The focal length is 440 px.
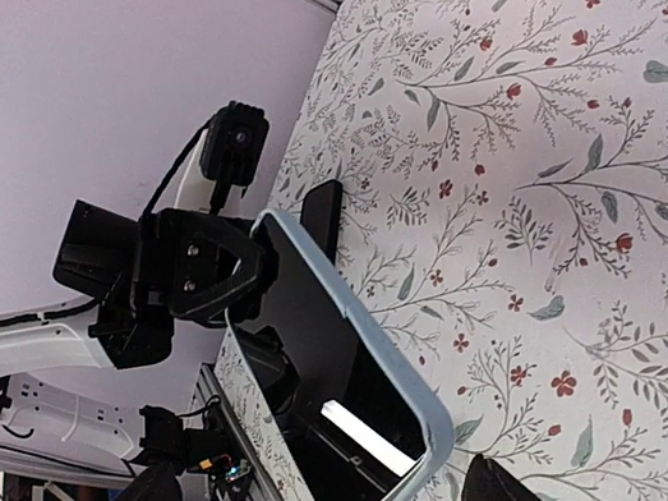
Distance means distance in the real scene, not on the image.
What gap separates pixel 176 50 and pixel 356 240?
46.6 cm

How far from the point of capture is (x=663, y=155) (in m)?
0.211

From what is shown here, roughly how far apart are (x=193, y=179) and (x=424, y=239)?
0.667 ft

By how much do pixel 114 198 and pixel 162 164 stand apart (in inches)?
3.91

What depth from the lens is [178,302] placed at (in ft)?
0.824

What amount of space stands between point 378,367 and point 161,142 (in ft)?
2.103

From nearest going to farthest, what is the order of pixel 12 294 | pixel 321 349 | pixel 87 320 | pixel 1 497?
pixel 321 349, pixel 87 320, pixel 12 294, pixel 1 497

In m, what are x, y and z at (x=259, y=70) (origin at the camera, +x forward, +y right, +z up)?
(0.720, -0.128, 0.318)

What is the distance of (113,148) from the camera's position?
631 mm

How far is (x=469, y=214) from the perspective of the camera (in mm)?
343

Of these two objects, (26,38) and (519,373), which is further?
(26,38)

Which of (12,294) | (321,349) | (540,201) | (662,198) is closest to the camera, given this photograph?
(321,349)

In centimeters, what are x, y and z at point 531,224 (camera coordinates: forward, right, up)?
(28.9, 14.1, 1.9)

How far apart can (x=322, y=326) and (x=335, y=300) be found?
1.3cm

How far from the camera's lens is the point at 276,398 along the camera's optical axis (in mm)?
199

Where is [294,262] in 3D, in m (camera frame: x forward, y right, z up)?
(0.199, -0.018, -0.006)

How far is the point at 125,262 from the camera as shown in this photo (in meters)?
0.304

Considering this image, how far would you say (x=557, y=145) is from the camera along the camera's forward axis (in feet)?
0.926

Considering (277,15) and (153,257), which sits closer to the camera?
(153,257)

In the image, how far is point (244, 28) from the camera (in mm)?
689

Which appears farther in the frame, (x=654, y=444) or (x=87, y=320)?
(x=87, y=320)

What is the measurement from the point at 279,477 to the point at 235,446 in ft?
0.422

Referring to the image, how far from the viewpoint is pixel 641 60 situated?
0.230m
